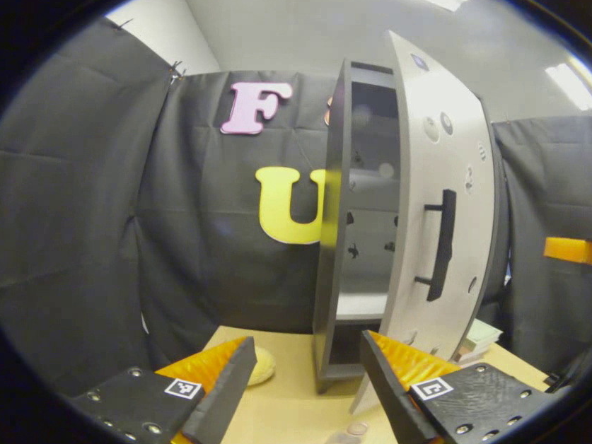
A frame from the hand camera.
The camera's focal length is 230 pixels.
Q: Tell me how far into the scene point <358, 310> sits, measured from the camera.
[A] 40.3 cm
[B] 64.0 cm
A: A
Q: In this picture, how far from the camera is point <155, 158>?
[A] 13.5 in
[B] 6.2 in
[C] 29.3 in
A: C
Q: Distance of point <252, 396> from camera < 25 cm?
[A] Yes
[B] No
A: B
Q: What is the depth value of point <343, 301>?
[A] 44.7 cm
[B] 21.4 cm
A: A
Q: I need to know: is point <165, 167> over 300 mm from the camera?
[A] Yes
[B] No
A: A
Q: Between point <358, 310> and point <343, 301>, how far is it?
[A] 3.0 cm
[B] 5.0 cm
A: B
